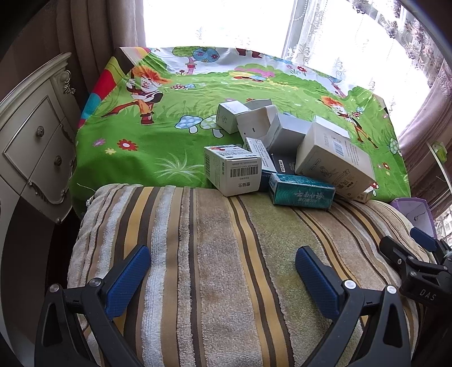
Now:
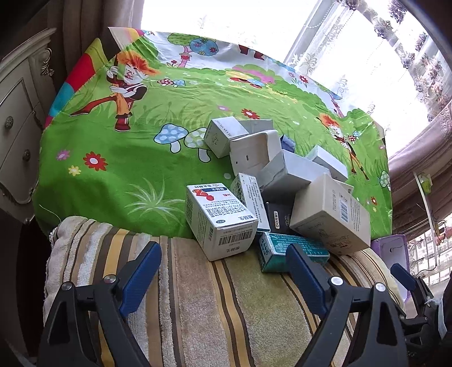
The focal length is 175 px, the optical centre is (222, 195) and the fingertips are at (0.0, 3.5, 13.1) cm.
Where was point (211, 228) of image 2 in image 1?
[222, 162]
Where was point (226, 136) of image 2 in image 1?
[232, 113]
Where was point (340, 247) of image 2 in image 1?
[347, 186]
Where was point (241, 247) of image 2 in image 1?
[251, 184]
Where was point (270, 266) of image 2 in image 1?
[279, 196]
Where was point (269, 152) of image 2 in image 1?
[270, 122]
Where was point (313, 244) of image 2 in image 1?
[317, 181]
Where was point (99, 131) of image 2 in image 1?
[127, 126]
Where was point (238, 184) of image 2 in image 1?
[246, 144]
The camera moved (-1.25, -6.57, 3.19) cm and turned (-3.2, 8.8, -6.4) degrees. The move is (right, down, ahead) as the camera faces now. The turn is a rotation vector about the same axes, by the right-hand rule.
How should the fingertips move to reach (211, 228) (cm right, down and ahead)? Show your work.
Match in image 1: (222, 162)
Lens distortion: small
With the camera's turn undone = (222, 162) rotated by (3.2, -8.8, 6.4) degrees = (199, 150)
Shift in y = 150 − 228 = -78 px
Pixels from centre = 150 − 195 = -45 px
Depth = (focal length × move down − pixels from centre × move ahead) ÷ shift = (175 × (-6.57) − (-45) × 3.19) ÷ (-78) = (-1149.75 − (-143.55)) ÷ (-78) = -1006.2 ÷ (-78) = 12.9 cm
Right of the camera = (x − centre x) × depth ÷ focal length = (211 − 222) × 12.9 ÷ 175 = -0.8 cm
Down from the camera = (y − centre y) × depth ÷ focal length = (228 − 195) × 12.9 ÷ 175 = 2.4 cm
From the fingertips = (right, down, depth) − fingertips = (-0.8, 2.4, 12.9) − (0.0, 3.5, 13.1) = (-0.8, -1.1, -0.2) cm
Between the fingers? yes
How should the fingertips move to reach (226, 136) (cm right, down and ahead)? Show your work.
Match in image 1: (232, 113)
Lens distortion: too large to triangulate
Estimated depth ≈ 21.0 cm
Right of the camera ≈ 0.5 cm
Down from the camera ≈ -7.4 cm
From the fingertips = (right, down, depth) − fingertips = (0.5, -7.4, 21.0) − (0.0, 3.5, 13.1) = (0.5, -10.9, 7.9) cm
Between the fingers? no
